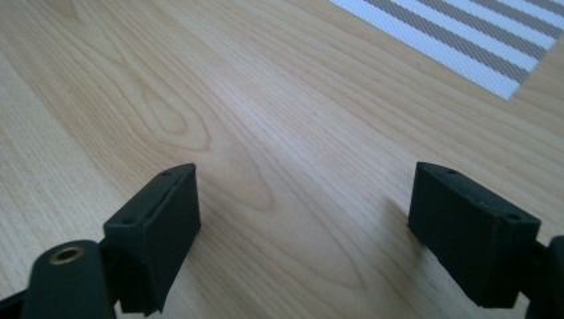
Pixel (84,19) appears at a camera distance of 15.7 cm.
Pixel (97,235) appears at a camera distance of 9.9 cm.
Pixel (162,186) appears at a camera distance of 7.5 cm.
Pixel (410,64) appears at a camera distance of 14.3 cm.
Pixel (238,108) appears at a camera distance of 12.8 cm.
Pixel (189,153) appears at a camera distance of 11.6 cm.
